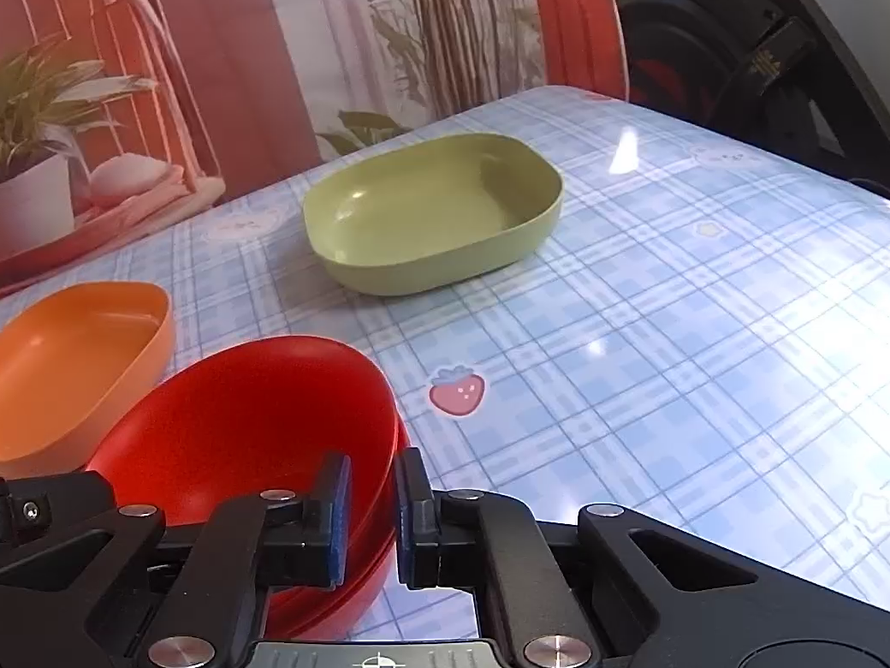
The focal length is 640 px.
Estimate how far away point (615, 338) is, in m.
0.28
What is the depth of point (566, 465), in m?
0.23
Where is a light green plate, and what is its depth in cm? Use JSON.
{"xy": [450, 209], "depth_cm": 40.8}
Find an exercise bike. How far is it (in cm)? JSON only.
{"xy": [735, 50], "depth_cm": 62.9}
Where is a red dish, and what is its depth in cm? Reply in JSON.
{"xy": [251, 418], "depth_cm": 20.3}
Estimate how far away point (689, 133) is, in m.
0.44
